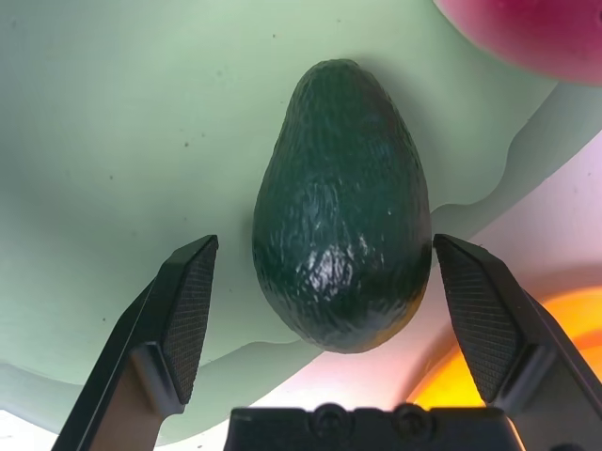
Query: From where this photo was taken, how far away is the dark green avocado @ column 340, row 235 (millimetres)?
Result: 100 millimetres or so.
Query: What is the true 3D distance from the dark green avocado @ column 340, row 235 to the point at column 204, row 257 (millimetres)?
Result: They're about 43 millimetres apart.
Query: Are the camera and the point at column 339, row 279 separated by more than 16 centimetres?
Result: no
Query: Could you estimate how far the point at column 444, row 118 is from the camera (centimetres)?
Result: The point at column 444, row 118 sits about 15.3 centimetres away.
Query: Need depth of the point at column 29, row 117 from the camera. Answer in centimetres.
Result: That's 14.1 centimetres.
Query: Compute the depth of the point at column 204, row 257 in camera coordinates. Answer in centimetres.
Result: Looks like 11.4 centimetres.
